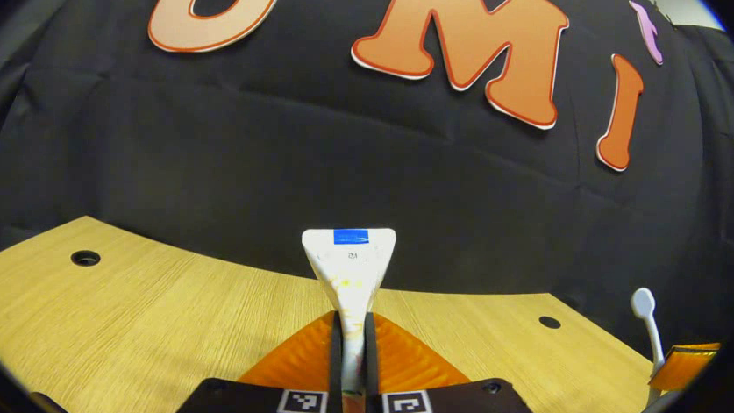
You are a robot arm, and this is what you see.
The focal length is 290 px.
- From this vantage point, how far off is the spot at pixel column 177, row 361?
- Approximately 0.216 meters.
- distance camera the spot at pixel column 550, row 67
- Approximately 0.408 meters.
- In this picture, how far from the camera is the spot at pixel column 166, row 26?
- Approximately 0.314 meters.
